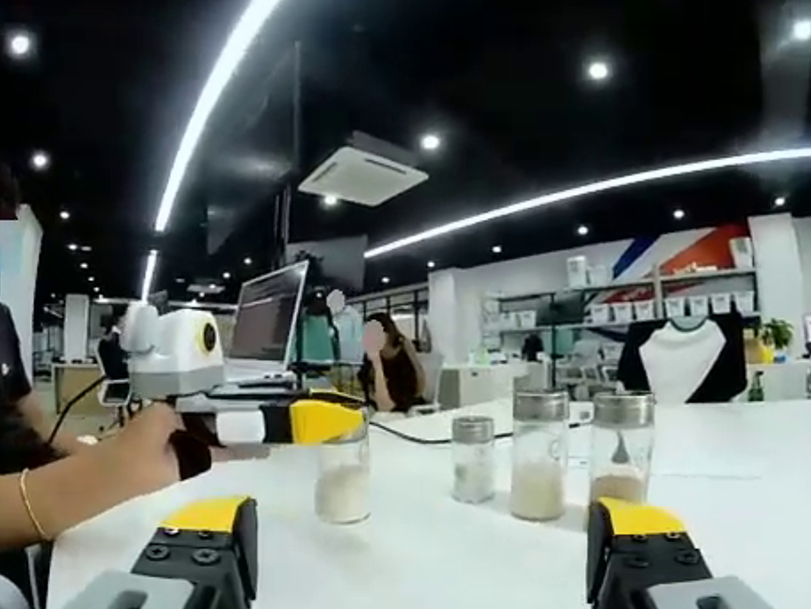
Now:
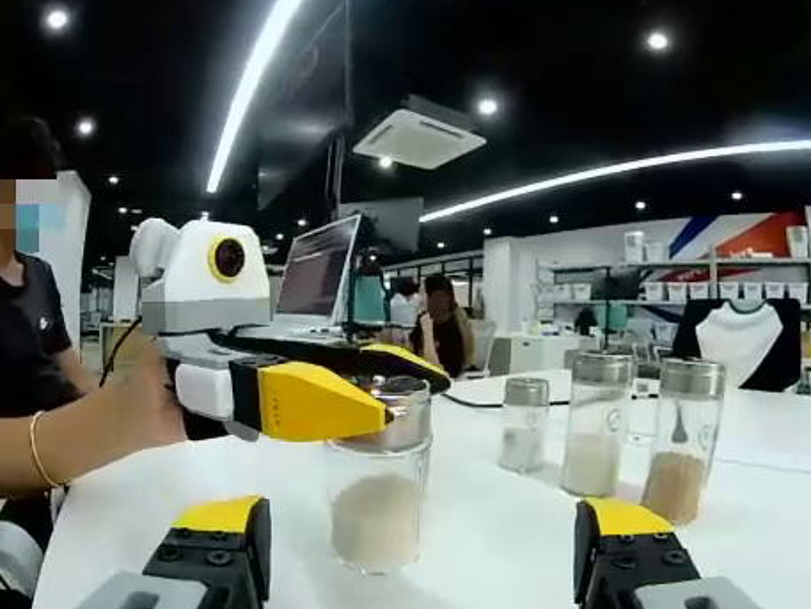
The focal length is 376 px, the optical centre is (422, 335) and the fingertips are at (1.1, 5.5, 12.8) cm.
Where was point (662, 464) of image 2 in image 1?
[601, 486]
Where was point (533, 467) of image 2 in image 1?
[484, 497]
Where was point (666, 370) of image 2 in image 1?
[598, 404]
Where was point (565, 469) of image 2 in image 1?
[513, 497]
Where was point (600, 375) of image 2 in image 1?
[538, 412]
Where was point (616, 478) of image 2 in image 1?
[562, 501]
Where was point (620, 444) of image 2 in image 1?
[563, 470]
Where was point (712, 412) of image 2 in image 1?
[644, 437]
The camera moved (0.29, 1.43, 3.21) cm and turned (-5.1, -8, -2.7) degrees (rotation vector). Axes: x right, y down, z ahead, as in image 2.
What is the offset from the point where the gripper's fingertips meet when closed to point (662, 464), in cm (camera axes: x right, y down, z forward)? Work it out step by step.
In image 1: (601, 486)
Lens distortion: too large to triangulate
Depth ≈ 22.2 cm
Right of the camera ≈ 17.7 cm
Down from the camera ≈ 9.5 cm
Offset = (right, down, depth) − fingertips = (17.7, 9.5, 22.2) − (1.1, 5.5, 12.8) = (16.6, 4.0, 9.4) cm
Would closing now pinch that exact spot? no
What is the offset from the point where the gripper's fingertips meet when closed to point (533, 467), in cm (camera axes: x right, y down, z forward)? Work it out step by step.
In image 1: (484, 497)
Lens distortion: small
Corrected for the turn = (484, 497) rotated by (5.1, 8, 2.7) degrees = (529, 467)
Disparity in x = 529 − 533 = -4 px, too small to triangulate
Depth ≈ 34.2 cm
Right of the camera ≈ 11.0 cm
Down from the camera ≈ 13.1 cm
Offset = (right, down, depth) − fingertips = (11.0, 13.1, 34.2) − (1.1, 5.5, 12.8) = (9.9, 7.6, 21.4) cm
Would closing now pinch that exact spot? no
